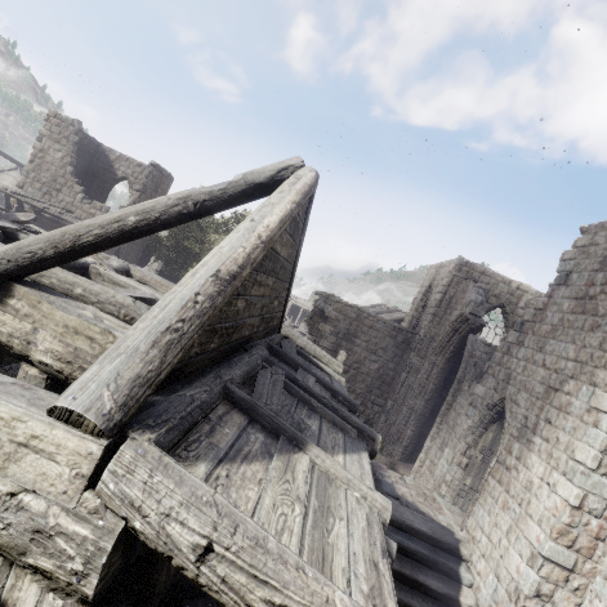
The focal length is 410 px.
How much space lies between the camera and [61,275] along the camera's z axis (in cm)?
677

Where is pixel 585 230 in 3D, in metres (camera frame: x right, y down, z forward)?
(8.35, -2.21, 12.66)

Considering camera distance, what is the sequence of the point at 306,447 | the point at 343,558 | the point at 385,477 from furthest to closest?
the point at 385,477 > the point at 306,447 > the point at 343,558

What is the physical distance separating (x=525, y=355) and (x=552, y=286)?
2.30 m

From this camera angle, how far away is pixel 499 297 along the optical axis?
21794 mm

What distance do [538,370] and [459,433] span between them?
3.95 m

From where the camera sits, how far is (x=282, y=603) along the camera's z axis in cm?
236

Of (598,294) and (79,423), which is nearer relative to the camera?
(79,423)

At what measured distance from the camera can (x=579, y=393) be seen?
10.1m

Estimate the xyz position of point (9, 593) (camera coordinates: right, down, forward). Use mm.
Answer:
(-1755, 1722, 2420)

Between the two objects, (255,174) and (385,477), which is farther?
(385,477)

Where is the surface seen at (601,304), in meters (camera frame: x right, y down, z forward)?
(7.38, 0.01, 10.69)

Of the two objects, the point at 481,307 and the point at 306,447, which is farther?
the point at 481,307

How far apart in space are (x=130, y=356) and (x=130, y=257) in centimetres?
2711

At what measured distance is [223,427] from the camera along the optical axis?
156 inches

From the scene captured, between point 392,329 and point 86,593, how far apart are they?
71.9 feet

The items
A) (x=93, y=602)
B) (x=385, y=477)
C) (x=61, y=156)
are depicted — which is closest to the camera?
(x=93, y=602)

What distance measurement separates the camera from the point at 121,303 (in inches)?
262

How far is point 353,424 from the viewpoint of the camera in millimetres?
6841

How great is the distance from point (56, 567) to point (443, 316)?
69.0ft

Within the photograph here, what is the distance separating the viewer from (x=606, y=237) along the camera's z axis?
11.6 m

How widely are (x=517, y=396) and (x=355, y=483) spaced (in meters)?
9.61

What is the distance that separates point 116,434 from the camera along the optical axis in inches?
100
